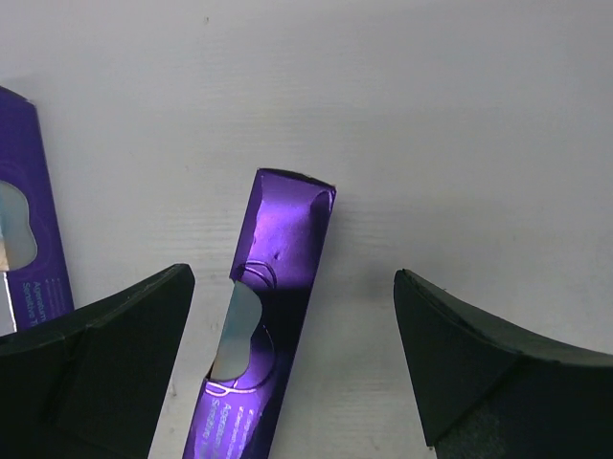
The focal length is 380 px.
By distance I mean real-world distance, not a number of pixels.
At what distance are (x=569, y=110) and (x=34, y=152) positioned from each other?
32.1 centimetres

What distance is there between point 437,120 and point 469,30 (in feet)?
0.193

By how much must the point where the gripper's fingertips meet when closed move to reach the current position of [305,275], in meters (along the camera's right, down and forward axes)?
(0.005, 0.003, 0.027)

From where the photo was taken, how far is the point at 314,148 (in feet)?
0.743

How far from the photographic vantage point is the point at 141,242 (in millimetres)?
228

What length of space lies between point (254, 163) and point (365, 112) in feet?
0.241

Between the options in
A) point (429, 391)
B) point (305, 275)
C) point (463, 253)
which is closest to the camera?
point (429, 391)

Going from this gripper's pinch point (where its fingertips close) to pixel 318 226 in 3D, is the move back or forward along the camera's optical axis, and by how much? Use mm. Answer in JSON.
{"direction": "forward", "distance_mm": 27}

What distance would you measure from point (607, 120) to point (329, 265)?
18.5 cm

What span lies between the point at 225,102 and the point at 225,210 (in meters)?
0.066

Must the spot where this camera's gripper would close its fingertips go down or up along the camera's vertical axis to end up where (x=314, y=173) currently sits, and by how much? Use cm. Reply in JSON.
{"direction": "up", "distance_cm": 5.3}

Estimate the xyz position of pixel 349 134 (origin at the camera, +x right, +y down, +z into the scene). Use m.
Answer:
(0.027, -0.060, 0.226)

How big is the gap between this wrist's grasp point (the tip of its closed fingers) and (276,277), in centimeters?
2.8

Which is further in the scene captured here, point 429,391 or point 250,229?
point 250,229

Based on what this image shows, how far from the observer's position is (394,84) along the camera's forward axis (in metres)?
0.226

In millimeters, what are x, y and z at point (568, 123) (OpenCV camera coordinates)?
(157, -65, 221)

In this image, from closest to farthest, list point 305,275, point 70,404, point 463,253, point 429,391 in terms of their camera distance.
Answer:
point 70,404, point 429,391, point 305,275, point 463,253

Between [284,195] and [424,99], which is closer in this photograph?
[284,195]

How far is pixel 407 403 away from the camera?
219 mm

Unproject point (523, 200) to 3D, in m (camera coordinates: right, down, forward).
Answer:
(0.129, -0.020, 0.220)

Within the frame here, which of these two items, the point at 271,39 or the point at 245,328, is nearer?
the point at 245,328

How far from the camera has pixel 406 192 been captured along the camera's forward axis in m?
0.223

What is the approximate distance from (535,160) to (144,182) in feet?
0.773

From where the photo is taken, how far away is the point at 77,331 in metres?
0.081

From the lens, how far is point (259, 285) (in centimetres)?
17.6

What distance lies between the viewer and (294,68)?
22.8cm

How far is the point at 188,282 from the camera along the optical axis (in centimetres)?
14.9
